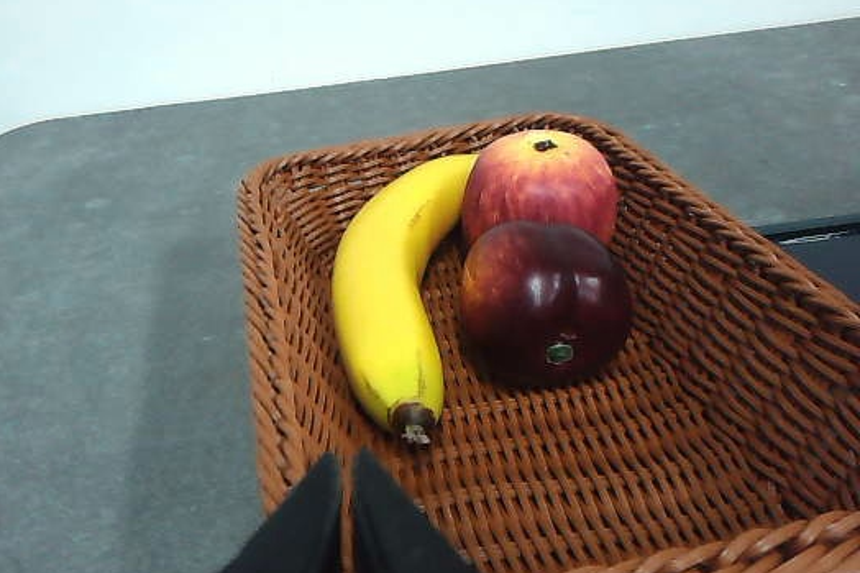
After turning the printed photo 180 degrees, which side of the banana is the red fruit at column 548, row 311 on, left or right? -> left
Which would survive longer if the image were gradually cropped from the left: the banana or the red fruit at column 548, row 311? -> the red fruit
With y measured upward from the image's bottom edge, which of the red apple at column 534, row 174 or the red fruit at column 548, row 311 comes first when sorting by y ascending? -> the red fruit
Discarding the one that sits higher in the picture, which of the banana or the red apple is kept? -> the banana
